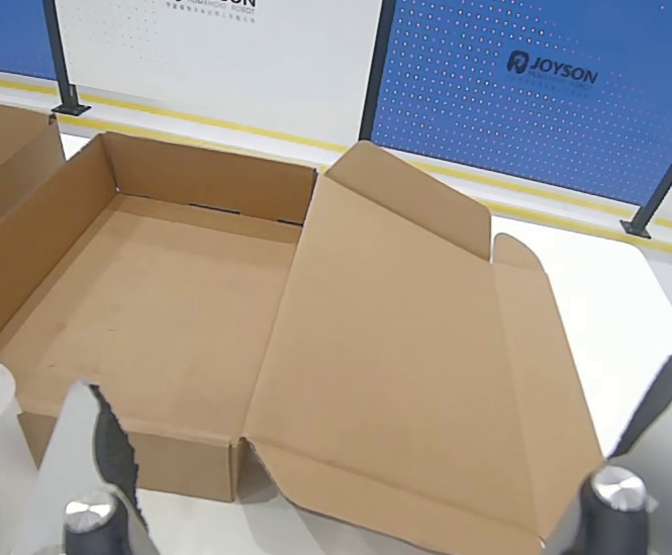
Compute the depth of the spot at pixel column 3, row 460 in camera coordinates. Answer in meters. Format: JSON
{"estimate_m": 0.22}
The spot at pixel column 253, row 83 — depth in meters? Format: JSON
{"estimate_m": 2.46}
Not the pixel distance, the real one: how far is the spot at pixel column 253, row 83 from the spot at pixel column 137, row 25 in meters? Format: JSON
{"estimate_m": 0.57}
Which is further off, the spot at pixel column 504, row 148 or the spot at pixel column 285, row 306? Format: JSON
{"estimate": "spot at pixel column 504, row 148"}
Estimate the camera's range to the spot at pixel column 137, row 25. Answer in meters. Format: JSON
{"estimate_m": 2.40}
